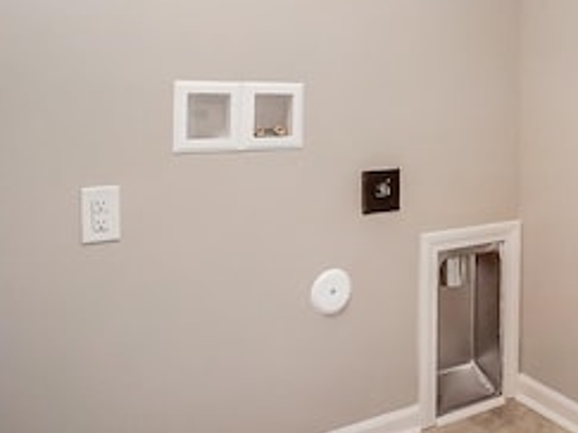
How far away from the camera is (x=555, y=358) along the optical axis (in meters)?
2.05

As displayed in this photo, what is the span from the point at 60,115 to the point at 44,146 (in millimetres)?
74

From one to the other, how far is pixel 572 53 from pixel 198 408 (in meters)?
1.41

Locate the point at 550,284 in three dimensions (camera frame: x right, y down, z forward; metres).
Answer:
(0.83, 0.22, 2.03)

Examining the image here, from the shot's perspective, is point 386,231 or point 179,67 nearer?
point 179,67

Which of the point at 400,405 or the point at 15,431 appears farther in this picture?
the point at 400,405

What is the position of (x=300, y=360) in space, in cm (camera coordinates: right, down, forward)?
(5, 38, 192)

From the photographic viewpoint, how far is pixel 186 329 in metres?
1.79

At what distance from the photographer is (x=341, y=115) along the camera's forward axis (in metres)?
1.83

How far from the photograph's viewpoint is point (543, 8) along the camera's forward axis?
6.24 ft

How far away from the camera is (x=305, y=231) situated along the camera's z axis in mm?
1853

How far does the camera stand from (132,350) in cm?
176

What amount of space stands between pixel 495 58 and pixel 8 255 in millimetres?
1411

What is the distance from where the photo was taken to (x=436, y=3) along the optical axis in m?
1.87

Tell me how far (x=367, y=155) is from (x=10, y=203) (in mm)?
854

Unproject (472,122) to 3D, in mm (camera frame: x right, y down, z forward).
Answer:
(579, -294, 1995)

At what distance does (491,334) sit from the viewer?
2.20 metres

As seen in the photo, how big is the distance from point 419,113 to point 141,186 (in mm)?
788

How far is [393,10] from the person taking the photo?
182 centimetres

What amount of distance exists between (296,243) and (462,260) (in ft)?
1.97
